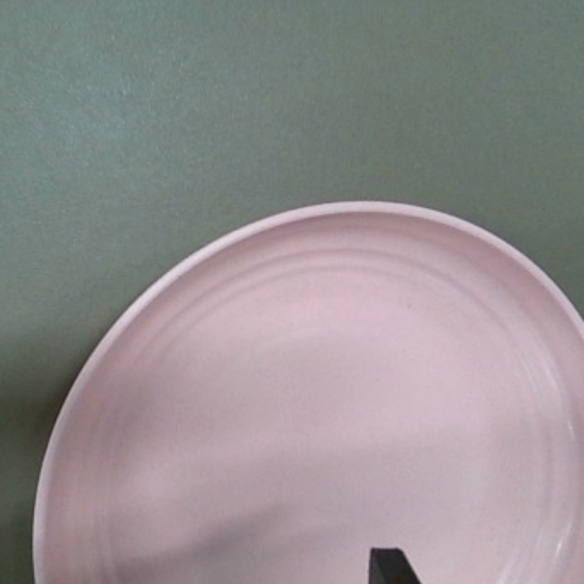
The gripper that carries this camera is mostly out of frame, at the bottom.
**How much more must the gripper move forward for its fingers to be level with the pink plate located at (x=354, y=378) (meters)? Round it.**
0.06 m.

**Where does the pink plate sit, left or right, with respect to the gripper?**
Right.

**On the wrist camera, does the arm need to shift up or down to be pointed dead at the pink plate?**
Up.

